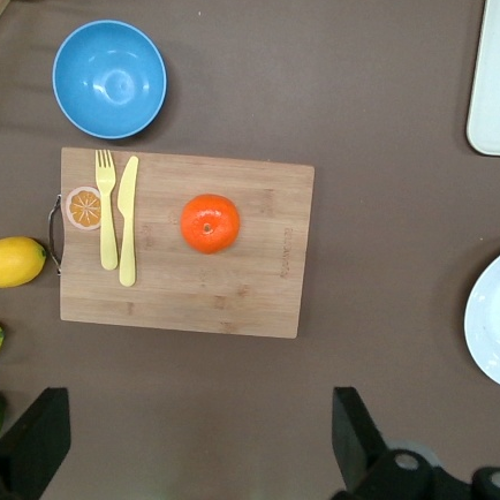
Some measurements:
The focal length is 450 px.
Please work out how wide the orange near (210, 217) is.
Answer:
around 70 mm
